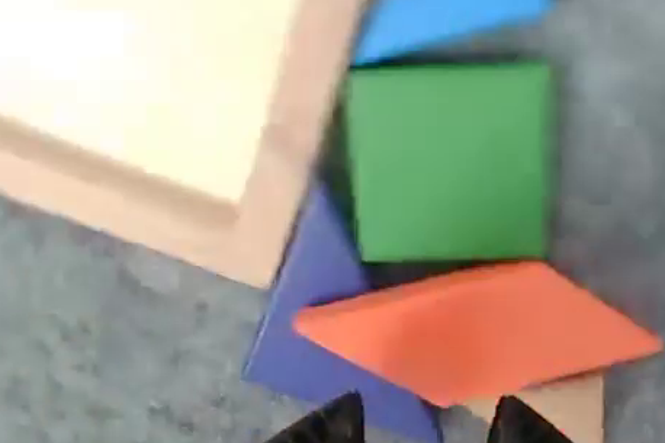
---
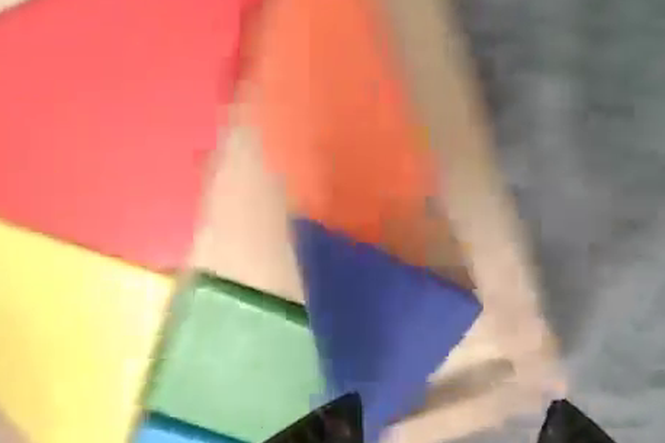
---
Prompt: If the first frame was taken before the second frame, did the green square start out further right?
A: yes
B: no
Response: A: yes

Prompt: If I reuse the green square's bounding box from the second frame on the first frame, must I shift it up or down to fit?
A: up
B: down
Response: A: up

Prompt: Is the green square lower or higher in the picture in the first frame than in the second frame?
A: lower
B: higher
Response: B: higher

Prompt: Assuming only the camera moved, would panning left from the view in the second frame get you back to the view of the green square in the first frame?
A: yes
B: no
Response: A: yes

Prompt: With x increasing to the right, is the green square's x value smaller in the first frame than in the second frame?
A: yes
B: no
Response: B: no

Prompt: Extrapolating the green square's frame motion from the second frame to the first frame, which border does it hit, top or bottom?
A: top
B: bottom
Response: A: top

